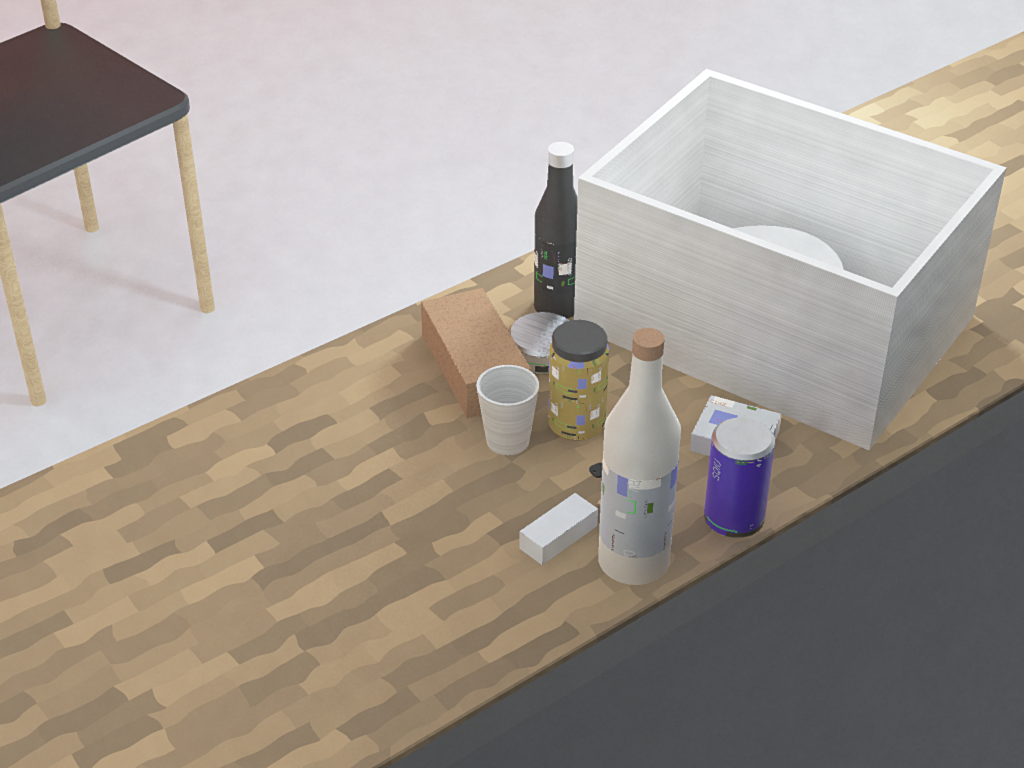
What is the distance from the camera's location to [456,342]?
2.015 m

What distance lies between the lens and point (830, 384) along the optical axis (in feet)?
6.330

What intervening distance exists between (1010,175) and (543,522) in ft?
3.176

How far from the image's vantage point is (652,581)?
1.794 metres

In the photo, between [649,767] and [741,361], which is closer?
[649,767]

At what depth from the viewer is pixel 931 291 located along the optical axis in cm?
191.9

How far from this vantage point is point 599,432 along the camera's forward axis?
196.2cm

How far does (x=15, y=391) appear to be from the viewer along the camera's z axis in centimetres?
309.6

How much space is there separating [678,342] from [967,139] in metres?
0.688

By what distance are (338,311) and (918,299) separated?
1.595 metres

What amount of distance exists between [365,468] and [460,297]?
0.273m

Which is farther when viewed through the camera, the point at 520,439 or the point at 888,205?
the point at 888,205

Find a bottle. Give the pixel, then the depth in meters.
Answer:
(639, 471), 1.687 meters

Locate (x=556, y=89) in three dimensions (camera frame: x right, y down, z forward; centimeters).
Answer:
(10.1, -67.1, 390.4)

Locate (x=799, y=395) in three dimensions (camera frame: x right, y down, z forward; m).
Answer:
(0.330, 0.013, 1.966)

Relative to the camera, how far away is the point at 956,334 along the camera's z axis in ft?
6.883

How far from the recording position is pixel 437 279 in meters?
3.354

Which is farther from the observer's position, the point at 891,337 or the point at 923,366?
the point at 923,366
